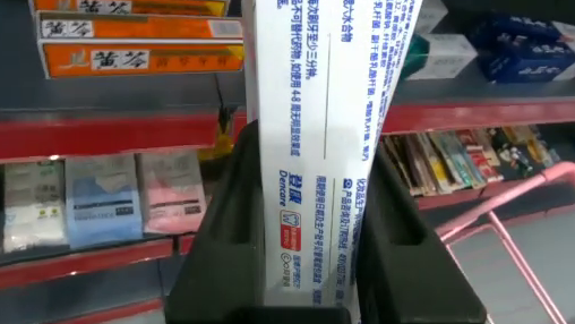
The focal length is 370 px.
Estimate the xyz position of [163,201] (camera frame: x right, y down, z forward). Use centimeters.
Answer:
(-23.5, 7.5, 69.3)

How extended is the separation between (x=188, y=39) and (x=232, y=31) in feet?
0.160

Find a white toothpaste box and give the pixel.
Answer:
(336, 44)

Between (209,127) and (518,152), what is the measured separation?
121.9 centimetres

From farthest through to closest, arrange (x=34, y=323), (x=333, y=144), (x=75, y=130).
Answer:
(x=34, y=323) → (x=75, y=130) → (x=333, y=144)

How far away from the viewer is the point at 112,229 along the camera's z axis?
2.109 ft

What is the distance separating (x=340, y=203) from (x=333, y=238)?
0.010 meters

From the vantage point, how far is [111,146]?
1.130ft

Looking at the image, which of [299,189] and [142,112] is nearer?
[299,189]

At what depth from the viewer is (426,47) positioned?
469 mm

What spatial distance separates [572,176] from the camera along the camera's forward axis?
0.650m

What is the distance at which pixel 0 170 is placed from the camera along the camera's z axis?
64.1cm

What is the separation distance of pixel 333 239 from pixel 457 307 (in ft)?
0.099

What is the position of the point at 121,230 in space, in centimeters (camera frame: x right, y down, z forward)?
(-29.5, 12.2, 65.0)

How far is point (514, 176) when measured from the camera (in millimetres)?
1179

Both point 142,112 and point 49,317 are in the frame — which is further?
point 49,317

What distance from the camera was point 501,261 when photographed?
159.7 cm

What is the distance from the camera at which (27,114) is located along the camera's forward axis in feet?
0.988
